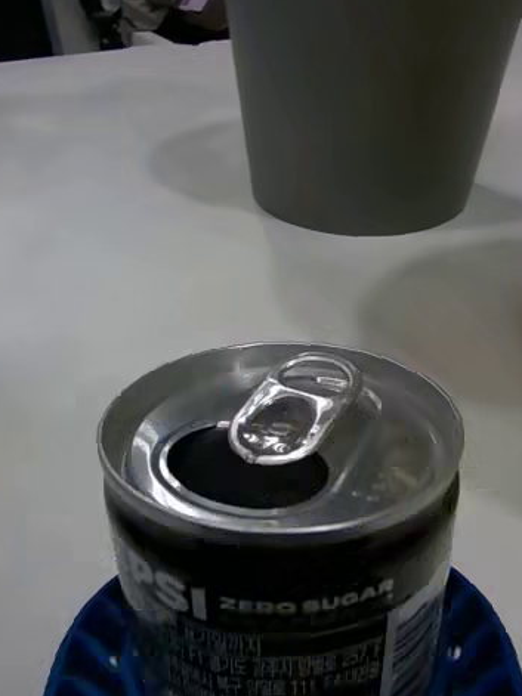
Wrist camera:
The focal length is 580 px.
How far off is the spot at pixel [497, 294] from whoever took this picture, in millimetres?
About 311 millimetres.
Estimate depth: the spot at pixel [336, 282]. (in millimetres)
About 328 millimetres.
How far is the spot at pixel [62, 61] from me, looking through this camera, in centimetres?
About 83 centimetres.
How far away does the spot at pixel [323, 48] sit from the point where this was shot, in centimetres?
About 31 centimetres.
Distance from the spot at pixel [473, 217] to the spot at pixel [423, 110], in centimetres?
About 9 centimetres.
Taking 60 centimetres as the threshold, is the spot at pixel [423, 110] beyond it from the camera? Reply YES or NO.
NO.
